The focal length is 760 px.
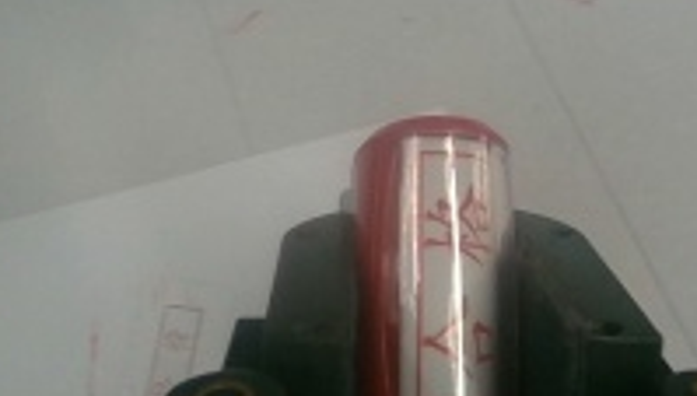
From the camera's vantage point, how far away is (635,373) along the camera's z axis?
0.240 ft

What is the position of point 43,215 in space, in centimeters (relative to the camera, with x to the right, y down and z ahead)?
(-7.9, 0.5, 19.8)

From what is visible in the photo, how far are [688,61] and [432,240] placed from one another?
176 mm

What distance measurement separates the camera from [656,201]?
212 millimetres

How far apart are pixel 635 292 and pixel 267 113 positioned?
0.367 ft

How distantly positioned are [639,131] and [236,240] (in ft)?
0.40

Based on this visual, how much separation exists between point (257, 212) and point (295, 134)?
2.8cm

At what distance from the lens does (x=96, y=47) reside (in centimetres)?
22.7

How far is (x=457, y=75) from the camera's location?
0.23 m

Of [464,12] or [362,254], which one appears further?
[464,12]

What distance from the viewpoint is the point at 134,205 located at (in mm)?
200

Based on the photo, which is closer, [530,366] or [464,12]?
[530,366]

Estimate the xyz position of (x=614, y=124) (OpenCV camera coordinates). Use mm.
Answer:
(78, -21, 223)

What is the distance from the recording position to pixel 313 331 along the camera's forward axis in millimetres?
77

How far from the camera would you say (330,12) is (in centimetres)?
23.7

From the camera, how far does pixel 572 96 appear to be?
0.23 m

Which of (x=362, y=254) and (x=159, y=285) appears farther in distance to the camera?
(x=159, y=285)

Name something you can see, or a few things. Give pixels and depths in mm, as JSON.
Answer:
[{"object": "red stamp", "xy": [436, 289], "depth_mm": 92}]
